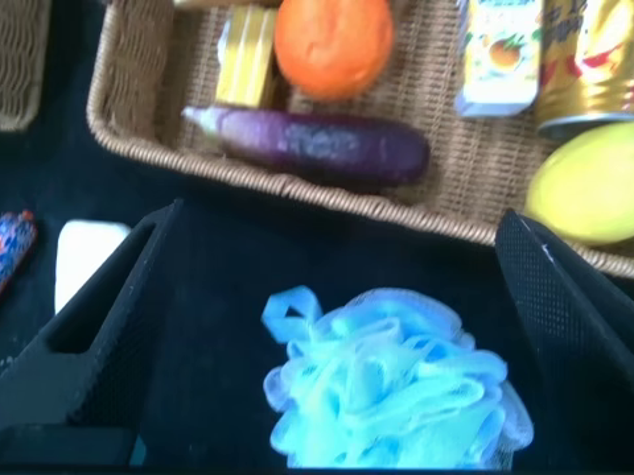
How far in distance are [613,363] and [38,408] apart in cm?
10.5

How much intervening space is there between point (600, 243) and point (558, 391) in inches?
6.84

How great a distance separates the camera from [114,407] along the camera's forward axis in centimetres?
7.8

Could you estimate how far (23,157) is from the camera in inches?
13.68

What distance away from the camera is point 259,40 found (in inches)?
10.98

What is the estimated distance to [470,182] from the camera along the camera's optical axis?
0.960ft

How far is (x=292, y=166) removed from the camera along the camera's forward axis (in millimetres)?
276

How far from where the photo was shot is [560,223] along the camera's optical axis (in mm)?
242

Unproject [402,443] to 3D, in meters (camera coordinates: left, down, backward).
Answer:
(-0.044, 0.106, -0.218)

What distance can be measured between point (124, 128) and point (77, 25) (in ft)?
0.412

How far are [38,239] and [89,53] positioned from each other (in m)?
0.155

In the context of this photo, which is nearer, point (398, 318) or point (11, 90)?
point (398, 318)

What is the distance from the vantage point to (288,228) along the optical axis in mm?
318

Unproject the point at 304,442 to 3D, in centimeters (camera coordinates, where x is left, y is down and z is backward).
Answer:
(0.7, 11.7, -24.3)

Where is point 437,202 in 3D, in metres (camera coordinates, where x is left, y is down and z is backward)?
(-0.083, -0.024, -0.295)

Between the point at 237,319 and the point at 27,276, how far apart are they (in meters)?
0.183

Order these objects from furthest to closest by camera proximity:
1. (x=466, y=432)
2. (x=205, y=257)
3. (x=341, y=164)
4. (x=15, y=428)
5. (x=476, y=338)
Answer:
(x=205, y=257)
(x=476, y=338)
(x=341, y=164)
(x=466, y=432)
(x=15, y=428)

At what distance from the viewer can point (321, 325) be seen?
0.267 m

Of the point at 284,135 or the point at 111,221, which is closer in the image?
the point at 284,135

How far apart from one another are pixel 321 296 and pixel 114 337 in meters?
0.240

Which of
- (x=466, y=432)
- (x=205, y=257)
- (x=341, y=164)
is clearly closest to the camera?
(x=466, y=432)

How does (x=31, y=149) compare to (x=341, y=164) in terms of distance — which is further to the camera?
(x=31, y=149)

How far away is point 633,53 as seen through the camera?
0.716 ft
